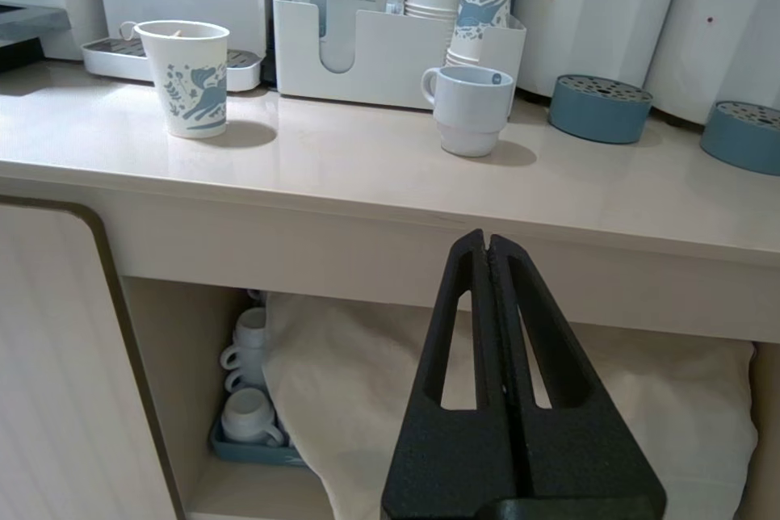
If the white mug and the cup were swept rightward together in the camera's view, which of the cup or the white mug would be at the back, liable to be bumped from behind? the white mug
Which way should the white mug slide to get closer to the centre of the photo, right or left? right
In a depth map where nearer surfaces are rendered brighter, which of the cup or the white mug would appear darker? the white mug
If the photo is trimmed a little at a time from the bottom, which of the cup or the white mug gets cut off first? the white mug
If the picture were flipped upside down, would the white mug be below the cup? no
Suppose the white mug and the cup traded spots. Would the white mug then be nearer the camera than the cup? yes
